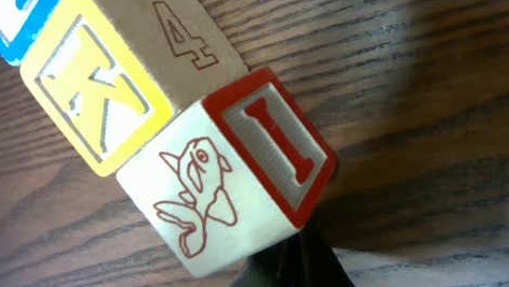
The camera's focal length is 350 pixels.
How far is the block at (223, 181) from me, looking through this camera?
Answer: About 2.6in from the camera.
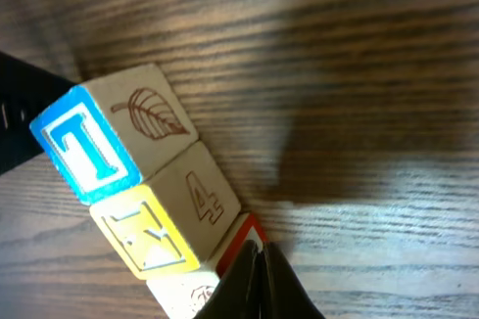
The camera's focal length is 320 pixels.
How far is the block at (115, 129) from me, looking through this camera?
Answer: About 3.3in from the camera.
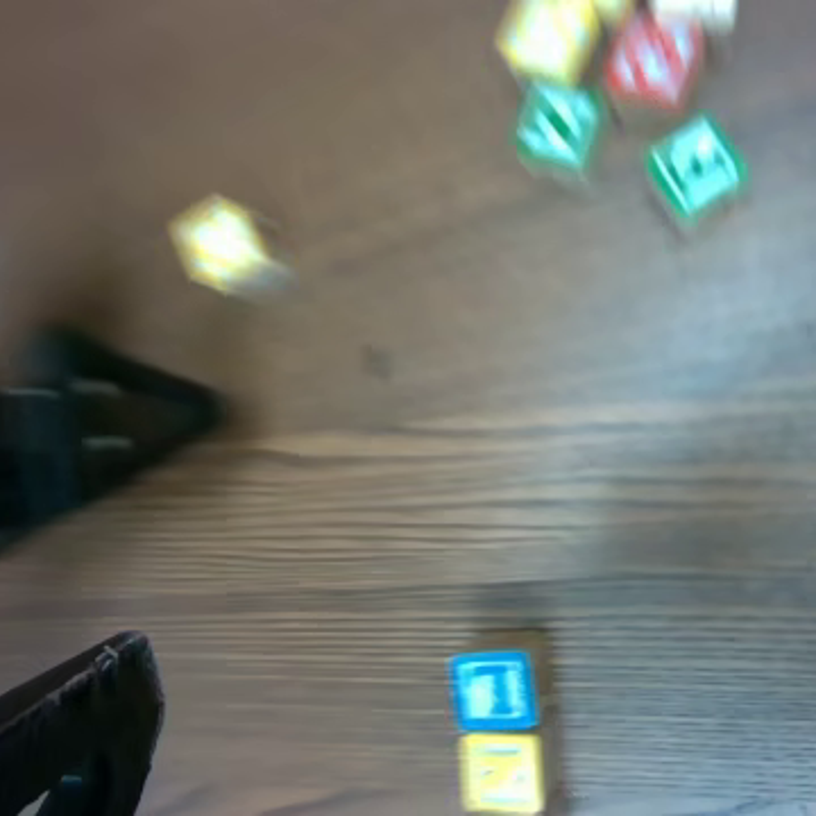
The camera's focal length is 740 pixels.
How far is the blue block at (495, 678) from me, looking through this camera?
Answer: About 11.2in from the camera.
